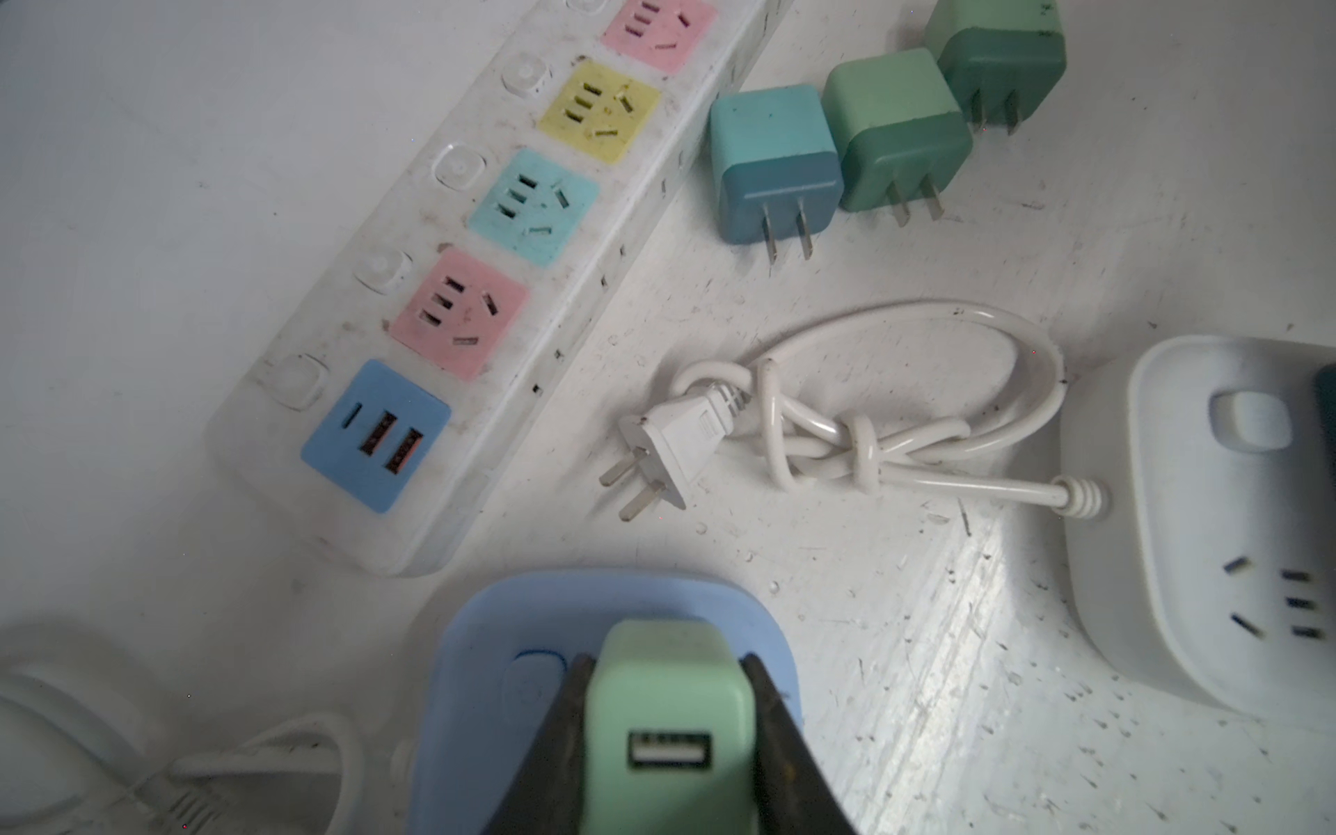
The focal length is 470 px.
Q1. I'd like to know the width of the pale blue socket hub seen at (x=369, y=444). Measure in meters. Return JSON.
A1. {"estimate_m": 0.033}

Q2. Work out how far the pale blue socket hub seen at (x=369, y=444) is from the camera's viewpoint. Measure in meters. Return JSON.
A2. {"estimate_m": 0.139}

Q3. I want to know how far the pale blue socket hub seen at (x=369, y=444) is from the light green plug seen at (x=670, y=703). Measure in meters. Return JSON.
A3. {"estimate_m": 0.117}

